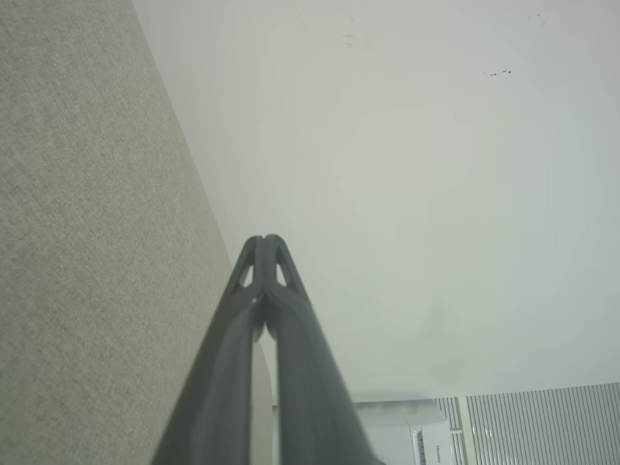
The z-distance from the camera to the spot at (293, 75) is 21.0in.
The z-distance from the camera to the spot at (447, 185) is 26.9in.
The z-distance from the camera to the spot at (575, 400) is 45.3in.
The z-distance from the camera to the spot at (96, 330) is 7.1in.
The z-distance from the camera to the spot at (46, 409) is 5.7in.
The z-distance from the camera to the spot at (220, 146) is 23.6in.
